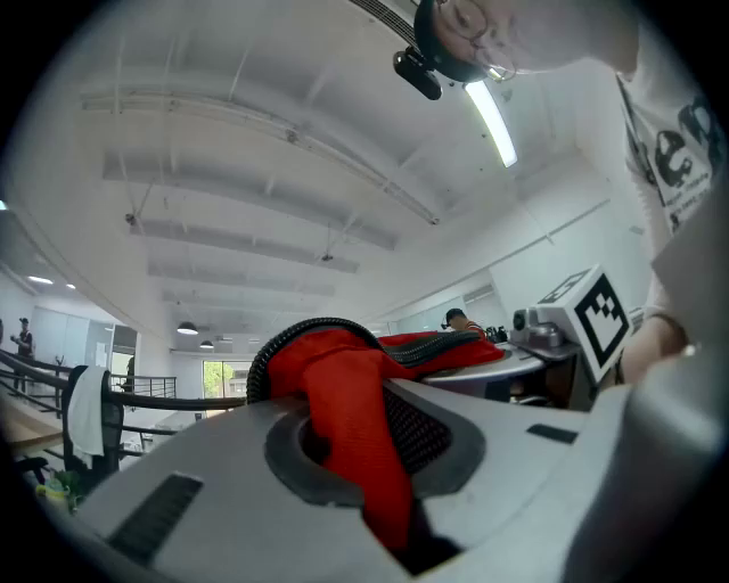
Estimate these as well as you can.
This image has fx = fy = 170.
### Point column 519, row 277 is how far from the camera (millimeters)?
roughly 2729 mm

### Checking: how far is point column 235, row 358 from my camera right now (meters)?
roughly 5.977 m

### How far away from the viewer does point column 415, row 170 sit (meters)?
roughly 2.239 m

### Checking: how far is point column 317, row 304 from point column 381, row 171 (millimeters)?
roughly 5204 mm

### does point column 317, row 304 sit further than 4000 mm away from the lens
yes

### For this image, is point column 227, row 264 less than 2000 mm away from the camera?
no

